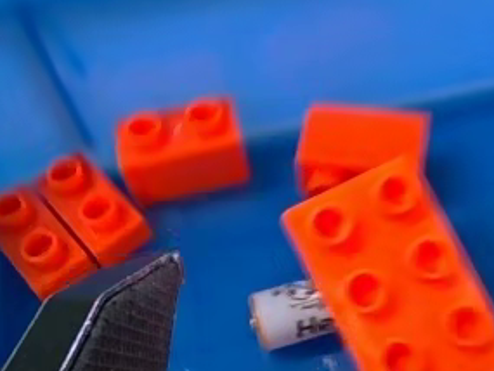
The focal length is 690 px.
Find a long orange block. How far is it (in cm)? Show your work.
Position in the image: (416, 312)
Edge pixels: (348, 348), (479, 280)
Span in pixels = sqrt((479 - 348)^2 + (348 - 280)^2) = 148 px
Actual span: about 3.3 cm
Depth = focal length * actual span / span in pixels = 690 * 3.3 / 148 = 15.4 cm
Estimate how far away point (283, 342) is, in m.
0.162
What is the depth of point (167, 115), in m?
0.182
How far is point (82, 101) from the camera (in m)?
0.177
